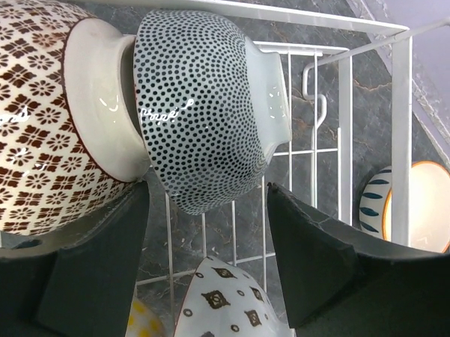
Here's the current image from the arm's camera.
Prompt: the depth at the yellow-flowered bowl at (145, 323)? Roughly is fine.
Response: 15 cm

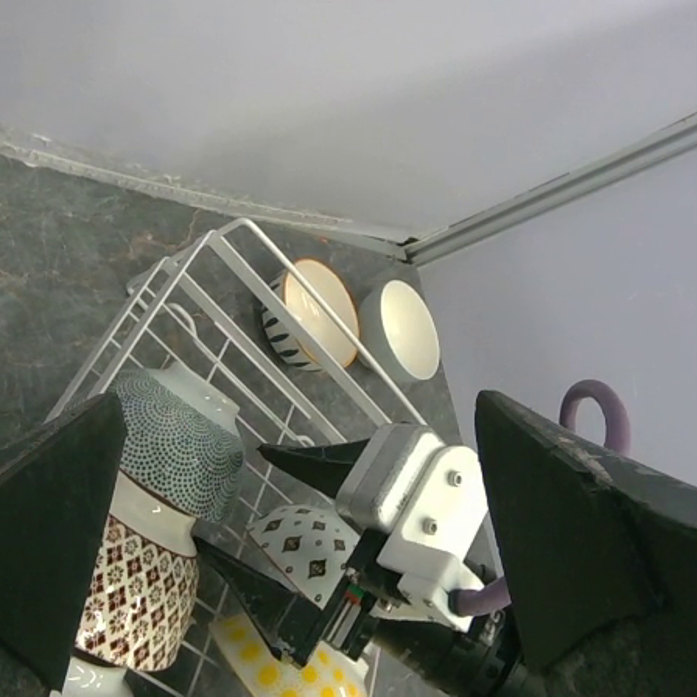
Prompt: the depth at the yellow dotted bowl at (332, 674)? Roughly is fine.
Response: 34 cm

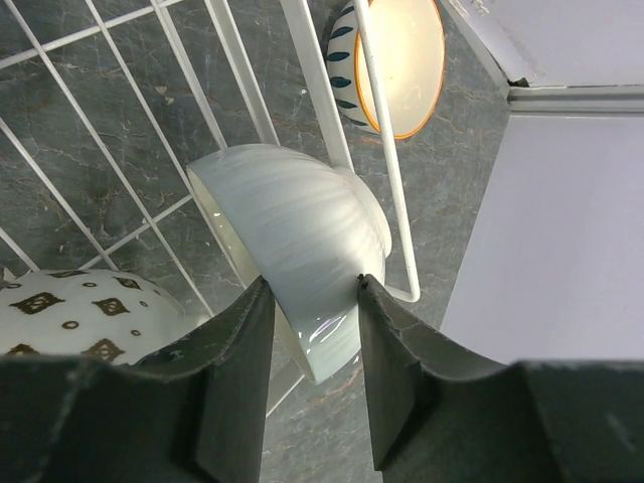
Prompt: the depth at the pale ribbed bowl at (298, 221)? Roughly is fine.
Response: 14 cm

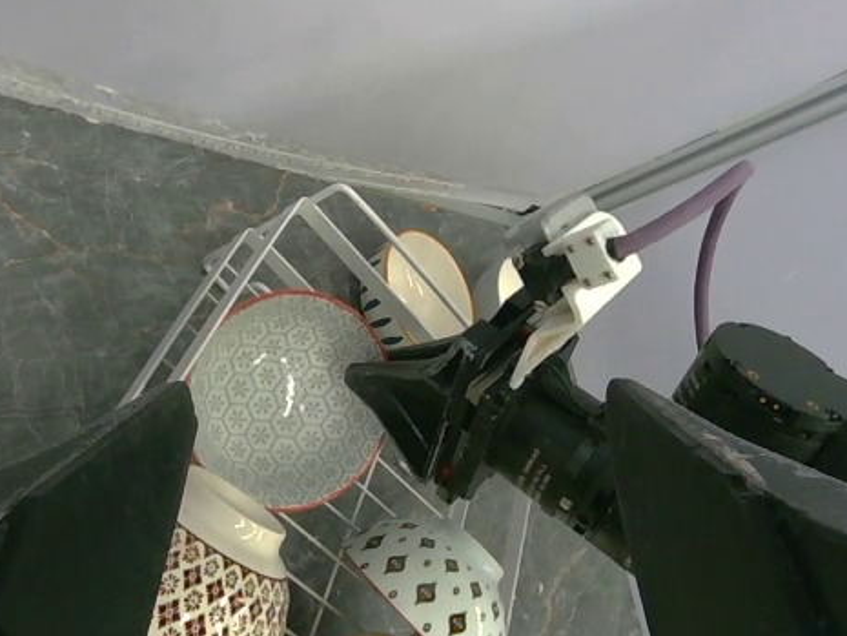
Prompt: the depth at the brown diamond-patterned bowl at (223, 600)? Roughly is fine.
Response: 27 cm

